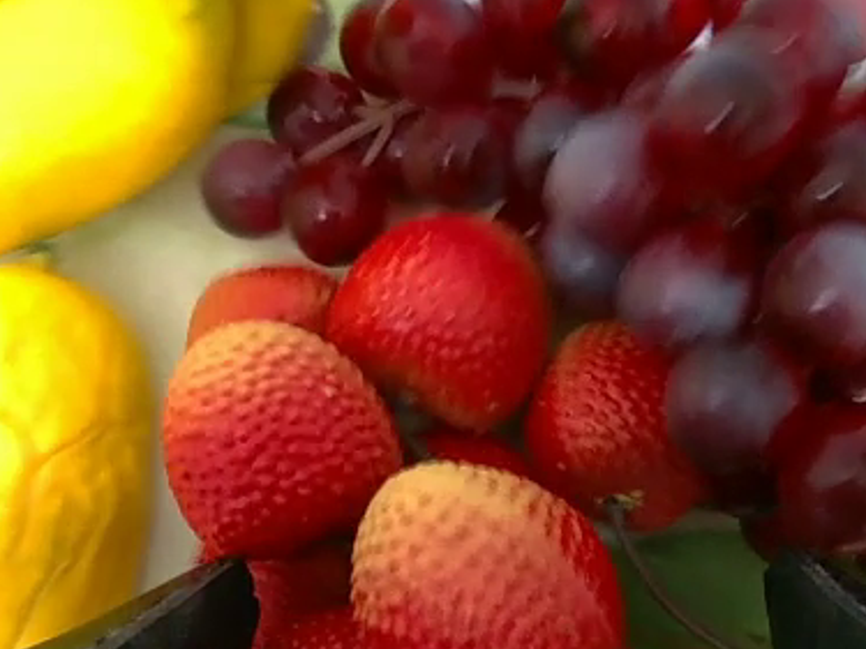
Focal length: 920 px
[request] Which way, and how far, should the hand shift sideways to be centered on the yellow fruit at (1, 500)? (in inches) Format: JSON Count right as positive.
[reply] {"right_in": -3.6}
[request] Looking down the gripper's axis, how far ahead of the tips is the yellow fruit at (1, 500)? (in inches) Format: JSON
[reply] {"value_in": 0.7}
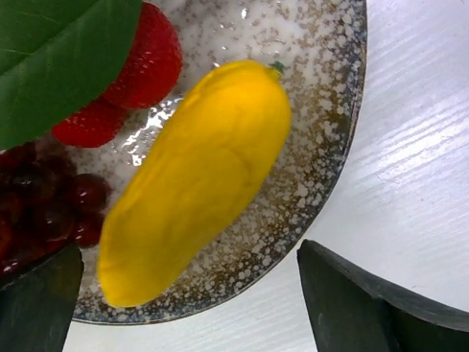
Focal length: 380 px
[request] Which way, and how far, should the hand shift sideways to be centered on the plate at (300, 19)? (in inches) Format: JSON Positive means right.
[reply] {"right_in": 1.8}
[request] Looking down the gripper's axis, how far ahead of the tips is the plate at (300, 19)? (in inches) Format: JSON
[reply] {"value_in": 3.1}
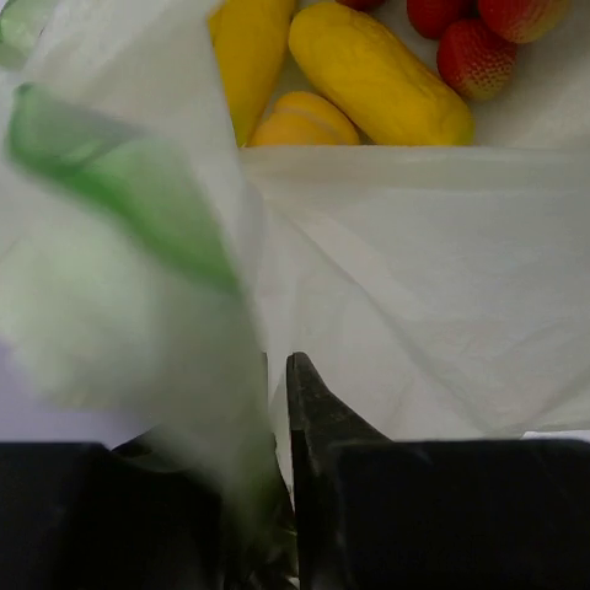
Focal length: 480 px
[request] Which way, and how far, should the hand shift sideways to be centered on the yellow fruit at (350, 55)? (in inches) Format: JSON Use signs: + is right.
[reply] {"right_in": 1.4}
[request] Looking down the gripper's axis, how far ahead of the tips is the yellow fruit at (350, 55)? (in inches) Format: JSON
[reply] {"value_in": 6.4}
